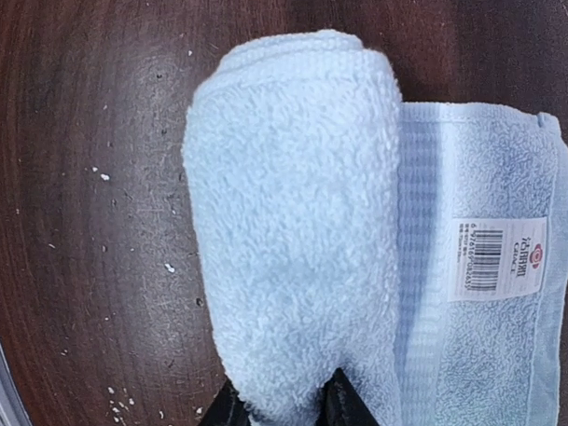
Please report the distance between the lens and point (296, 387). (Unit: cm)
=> about 6.8 cm
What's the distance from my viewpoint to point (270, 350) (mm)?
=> about 66 mm
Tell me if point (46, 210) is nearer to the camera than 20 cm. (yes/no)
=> yes
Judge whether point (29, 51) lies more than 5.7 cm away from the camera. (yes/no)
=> yes
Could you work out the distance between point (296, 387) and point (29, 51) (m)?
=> about 0.210 m
